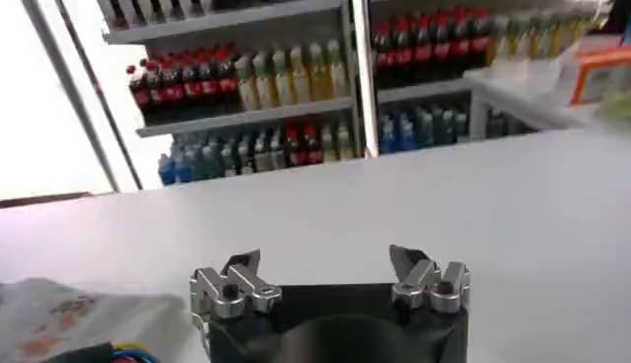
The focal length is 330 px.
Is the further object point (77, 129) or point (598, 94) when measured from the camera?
point (77, 129)

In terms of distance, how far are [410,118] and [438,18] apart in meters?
0.39

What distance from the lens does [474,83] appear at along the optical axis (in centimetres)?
102.0

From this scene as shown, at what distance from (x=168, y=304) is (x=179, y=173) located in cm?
118.1

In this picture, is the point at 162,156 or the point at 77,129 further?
the point at 77,129

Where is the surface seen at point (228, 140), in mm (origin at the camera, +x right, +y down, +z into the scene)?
(-396, -185, 1509)

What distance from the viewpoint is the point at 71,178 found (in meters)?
2.22

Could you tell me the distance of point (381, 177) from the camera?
522 mm

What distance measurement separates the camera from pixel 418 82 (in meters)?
1.28

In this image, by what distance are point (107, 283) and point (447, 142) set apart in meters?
1.29

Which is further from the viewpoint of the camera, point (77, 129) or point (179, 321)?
point (77, 129)

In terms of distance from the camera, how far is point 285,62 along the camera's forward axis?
1.26 meters

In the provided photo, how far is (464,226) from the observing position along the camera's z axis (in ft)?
1.25

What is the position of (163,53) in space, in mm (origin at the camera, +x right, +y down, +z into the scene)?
(-713, -598, 1545)

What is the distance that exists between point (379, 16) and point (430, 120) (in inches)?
20.78

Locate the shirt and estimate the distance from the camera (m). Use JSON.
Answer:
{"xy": [57, 317], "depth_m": 0.347}

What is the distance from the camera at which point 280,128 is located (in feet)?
5.06

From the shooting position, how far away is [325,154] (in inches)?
54.56
